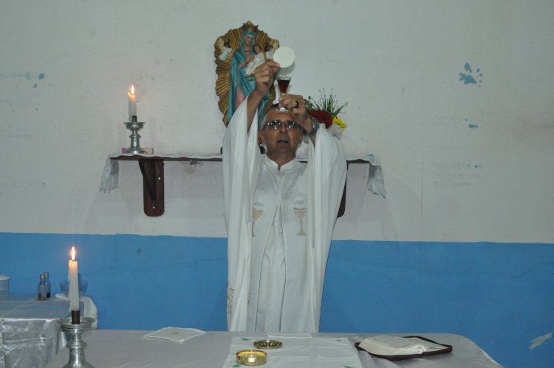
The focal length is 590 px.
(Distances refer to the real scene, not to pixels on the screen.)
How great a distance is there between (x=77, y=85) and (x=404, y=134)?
2080 millimetres

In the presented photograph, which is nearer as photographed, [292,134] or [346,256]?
[292,134]

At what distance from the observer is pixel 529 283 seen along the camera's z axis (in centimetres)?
377

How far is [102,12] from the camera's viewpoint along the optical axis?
365 cm

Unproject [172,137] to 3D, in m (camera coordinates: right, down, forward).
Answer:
(-0.66, -0.29, 3.69)

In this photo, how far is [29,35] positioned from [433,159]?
8.71 feet

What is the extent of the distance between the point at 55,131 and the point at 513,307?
3.11 metres

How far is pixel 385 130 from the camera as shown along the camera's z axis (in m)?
3.71

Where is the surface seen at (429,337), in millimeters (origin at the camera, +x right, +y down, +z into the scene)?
(549, 551, 2113)

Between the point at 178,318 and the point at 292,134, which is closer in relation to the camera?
the point at 292,134

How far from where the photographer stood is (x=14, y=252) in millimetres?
3699

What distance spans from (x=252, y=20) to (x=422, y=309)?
6.93 feet

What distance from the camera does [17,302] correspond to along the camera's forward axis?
3.25 meters

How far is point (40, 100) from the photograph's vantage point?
368cm

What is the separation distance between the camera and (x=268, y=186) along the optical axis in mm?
3141

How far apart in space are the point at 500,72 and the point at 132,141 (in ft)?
7.62

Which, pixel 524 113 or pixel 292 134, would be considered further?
pixel 524 113

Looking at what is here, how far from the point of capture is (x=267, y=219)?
121 inches

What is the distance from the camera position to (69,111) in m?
3.69

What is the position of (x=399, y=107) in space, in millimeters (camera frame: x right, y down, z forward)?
(771, -482, 3705)

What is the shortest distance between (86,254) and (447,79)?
2.52m
